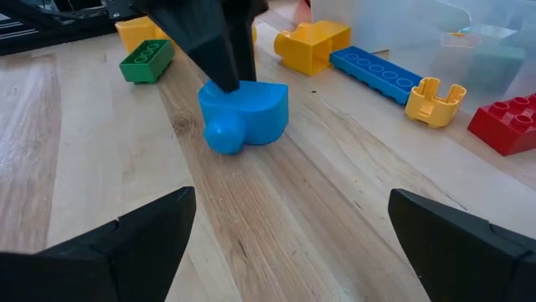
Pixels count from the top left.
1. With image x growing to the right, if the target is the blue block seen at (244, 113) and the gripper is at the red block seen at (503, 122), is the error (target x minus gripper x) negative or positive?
negative
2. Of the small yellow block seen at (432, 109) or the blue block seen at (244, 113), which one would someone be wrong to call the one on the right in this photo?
the blue block
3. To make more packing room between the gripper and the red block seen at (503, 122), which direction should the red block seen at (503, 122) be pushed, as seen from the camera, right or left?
right
